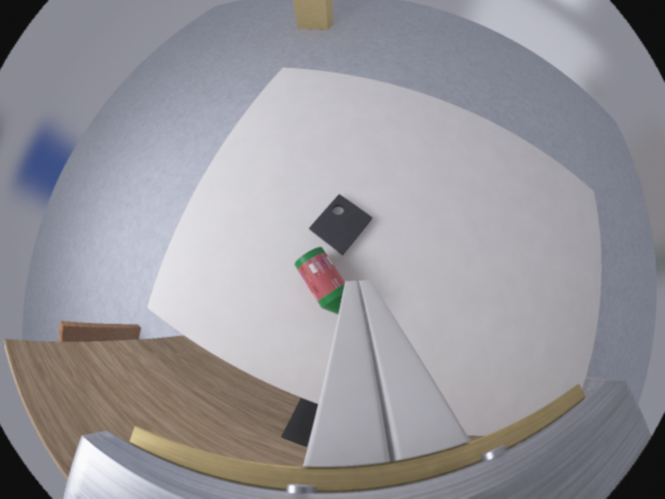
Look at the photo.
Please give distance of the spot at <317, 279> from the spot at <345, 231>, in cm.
13.3 cm
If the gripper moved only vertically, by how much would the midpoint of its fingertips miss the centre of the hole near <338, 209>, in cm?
20.5 cm
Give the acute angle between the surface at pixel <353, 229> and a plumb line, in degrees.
90°
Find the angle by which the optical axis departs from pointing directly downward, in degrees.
14°
